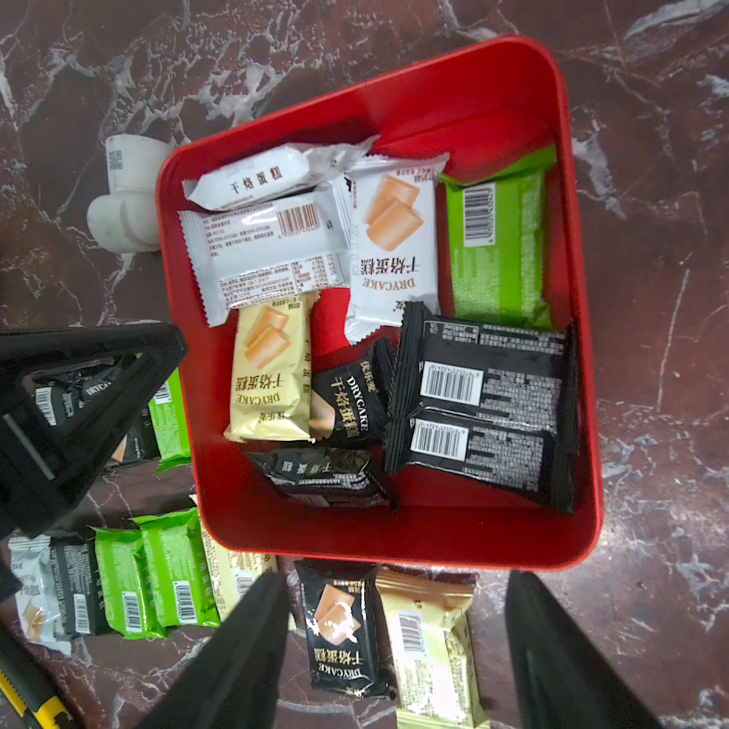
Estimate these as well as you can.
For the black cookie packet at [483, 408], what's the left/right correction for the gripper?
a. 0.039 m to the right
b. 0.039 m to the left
a. 0.039 m to the right

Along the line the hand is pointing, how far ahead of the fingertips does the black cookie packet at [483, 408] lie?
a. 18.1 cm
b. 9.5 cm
b. 9.5 cm

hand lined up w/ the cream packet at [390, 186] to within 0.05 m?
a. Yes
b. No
b. No

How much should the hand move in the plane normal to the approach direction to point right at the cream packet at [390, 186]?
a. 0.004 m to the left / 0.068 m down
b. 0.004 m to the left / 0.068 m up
b. 0.004 m to the left / 0.068 m up

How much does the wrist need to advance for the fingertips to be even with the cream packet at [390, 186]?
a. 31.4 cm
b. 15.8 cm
b. 15.8 cm

